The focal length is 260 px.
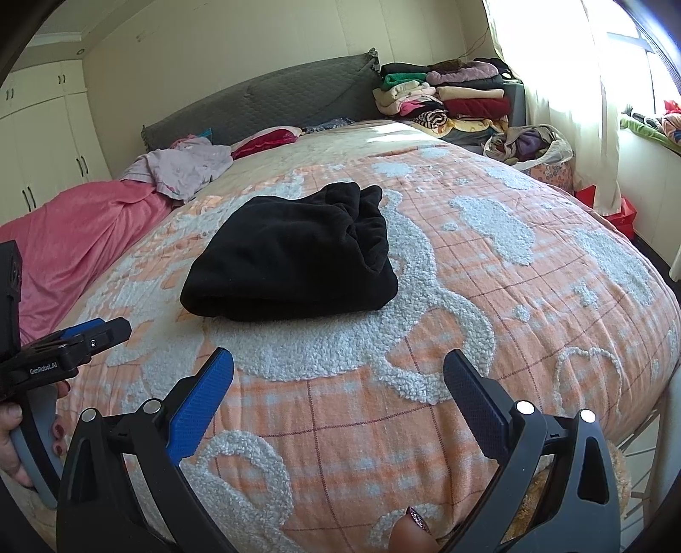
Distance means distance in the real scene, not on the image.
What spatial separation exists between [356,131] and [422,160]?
827 mm

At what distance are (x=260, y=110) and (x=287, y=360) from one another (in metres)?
2.143

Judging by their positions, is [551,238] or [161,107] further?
[161,107]

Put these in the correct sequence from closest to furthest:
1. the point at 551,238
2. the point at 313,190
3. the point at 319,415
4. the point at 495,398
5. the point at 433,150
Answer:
1. the point at 495,398
2. the point at 319,415
3. the point at 551,238
4. the point at 313,190
5. the point at 433,150

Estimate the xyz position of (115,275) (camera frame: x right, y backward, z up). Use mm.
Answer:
(-523, -447, 9)

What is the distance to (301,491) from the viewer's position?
12.4 centimetres

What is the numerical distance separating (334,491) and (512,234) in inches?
12.25

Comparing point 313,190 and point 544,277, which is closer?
point 544,277

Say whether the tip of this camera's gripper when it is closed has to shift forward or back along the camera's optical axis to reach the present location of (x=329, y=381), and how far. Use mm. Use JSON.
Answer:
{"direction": "forward", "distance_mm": 50}

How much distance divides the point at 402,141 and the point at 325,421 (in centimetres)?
92.4

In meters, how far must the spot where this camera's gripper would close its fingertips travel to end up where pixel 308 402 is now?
0.069

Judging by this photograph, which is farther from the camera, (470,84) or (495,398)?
(470,84)

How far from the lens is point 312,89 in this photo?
165.2 cm

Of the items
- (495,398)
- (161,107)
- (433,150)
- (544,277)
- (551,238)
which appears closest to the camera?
(495,398)

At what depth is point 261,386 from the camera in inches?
7.20

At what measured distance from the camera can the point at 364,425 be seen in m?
0.151

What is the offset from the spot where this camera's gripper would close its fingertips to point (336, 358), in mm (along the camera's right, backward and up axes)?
(-3, -62, -24)

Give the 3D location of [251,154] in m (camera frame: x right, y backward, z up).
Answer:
(-0.552, -1.457, 0.787)

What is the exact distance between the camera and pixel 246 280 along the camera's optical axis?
0.686 ft

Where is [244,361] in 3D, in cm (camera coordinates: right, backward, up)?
(-7.9, -20.1, -6.9)

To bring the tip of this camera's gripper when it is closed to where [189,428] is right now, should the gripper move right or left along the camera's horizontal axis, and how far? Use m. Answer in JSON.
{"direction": "left", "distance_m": 0.051}

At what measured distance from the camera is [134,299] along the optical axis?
0.334 meters

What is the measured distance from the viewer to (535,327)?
164 mm

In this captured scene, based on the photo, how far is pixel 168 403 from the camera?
6.6 cm

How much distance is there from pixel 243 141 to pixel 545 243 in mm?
1915

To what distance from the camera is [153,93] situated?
4.967 ft

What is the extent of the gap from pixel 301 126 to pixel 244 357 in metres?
2.029
